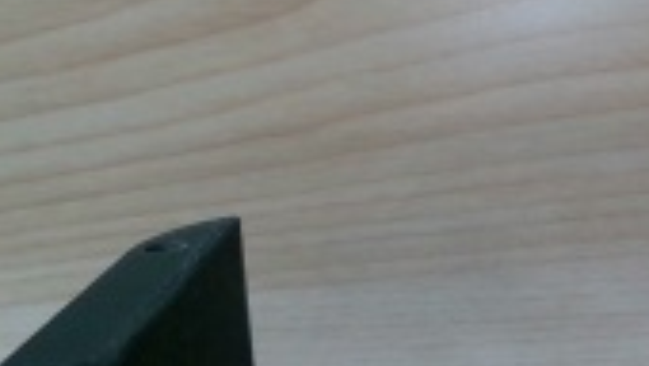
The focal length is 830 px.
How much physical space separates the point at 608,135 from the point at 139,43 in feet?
0.317

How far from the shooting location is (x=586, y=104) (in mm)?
149

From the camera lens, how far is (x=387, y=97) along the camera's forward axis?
0.523ft

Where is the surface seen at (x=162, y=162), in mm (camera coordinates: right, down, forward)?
(-28, -4, 161)

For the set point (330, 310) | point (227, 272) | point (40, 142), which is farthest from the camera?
point (40, 142)

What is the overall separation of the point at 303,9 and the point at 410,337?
0.256 feet

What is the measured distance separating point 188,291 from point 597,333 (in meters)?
0.069

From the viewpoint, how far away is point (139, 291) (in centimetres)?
8.2

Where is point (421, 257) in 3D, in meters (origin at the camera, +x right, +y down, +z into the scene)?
(0.017, 0.012, 0.139)

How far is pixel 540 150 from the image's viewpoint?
0.477 feet

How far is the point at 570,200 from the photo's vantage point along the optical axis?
13.9 cm

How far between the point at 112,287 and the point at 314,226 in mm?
66

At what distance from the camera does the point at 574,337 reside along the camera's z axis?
125 millimetres

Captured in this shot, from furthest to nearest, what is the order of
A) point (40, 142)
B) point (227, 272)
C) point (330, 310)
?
point (40, 142) > point (330, 310) > point (227, 272)

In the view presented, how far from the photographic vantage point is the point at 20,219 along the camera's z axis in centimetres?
16.0

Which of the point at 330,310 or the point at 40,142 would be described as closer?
the point at 330,310

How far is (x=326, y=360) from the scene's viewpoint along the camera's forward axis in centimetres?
13.2

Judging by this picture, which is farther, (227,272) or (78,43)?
(78,43)

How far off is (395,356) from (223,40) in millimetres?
79

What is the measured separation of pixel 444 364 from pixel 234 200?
0.049 m

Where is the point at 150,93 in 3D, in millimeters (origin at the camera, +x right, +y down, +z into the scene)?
(-32, -17, 172)

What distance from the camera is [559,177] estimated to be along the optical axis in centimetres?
14.2
